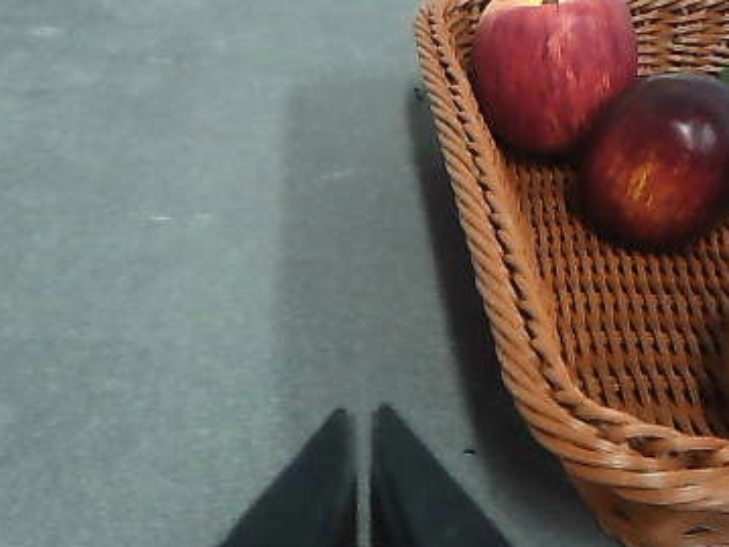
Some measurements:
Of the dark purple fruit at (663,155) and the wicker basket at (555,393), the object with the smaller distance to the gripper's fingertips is the wicker basket.
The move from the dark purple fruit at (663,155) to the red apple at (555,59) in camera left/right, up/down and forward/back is 3 cm left, 4 cm up and 4 cm forward.
